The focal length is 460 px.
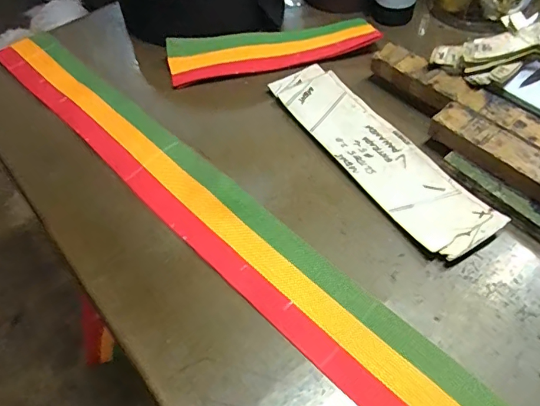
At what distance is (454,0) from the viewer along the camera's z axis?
2.066 feet

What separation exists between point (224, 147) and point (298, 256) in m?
0.16

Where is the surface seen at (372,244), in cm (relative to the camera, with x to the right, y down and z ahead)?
(9.6, 3.9, 43.6)

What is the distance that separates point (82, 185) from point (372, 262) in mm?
296

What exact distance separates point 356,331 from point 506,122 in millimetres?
263

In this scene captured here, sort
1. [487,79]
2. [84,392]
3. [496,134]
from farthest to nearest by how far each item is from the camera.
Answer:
1. [84,392]
2. [487,79]
3. [496,134]

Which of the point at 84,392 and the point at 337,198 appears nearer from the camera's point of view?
the point at 337,198

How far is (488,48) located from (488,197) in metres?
0.19

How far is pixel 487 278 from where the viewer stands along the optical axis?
409mm

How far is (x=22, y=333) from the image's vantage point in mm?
1169

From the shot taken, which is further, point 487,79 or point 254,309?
point 487,79

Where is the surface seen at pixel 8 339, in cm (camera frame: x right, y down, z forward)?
(-65.4, 34.0, 115.9)

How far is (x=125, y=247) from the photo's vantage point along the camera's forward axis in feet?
1.44

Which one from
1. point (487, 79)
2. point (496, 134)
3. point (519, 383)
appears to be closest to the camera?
point (519, 383)

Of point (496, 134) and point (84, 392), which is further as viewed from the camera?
point (84, 392)

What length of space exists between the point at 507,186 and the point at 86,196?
407 millimetres

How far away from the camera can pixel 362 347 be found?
370 mm

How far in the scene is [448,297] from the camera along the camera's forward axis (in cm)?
39.8

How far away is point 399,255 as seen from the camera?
0.43 meters

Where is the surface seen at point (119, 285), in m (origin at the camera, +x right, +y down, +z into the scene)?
(-0.136, 0.075, 0.421)

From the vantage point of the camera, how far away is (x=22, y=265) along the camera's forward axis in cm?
129.9

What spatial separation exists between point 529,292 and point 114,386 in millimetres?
990

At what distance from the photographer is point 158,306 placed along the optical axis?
409mm
